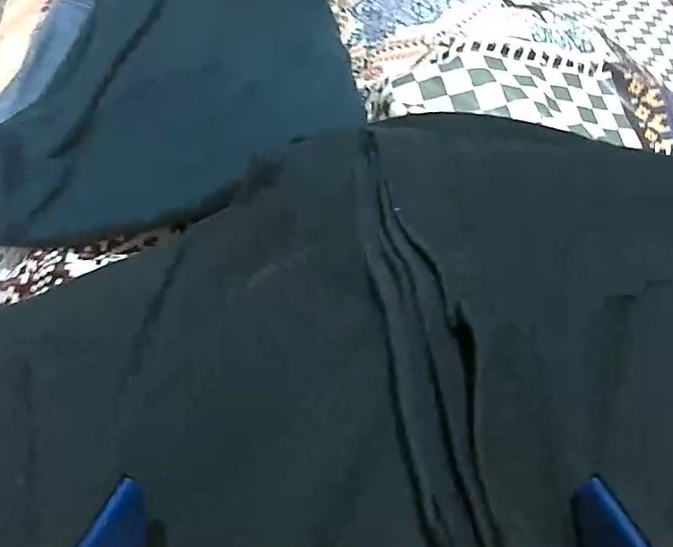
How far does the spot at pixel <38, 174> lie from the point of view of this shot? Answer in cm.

29.4 cm

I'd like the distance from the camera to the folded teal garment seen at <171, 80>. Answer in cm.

35.1 cm

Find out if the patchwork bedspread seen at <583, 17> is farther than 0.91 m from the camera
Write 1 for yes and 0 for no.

0

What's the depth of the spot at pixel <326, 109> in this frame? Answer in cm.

31.8 cm

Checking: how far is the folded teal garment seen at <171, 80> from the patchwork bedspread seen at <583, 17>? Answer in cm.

31.4 cm

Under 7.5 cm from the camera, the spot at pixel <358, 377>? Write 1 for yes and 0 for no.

0

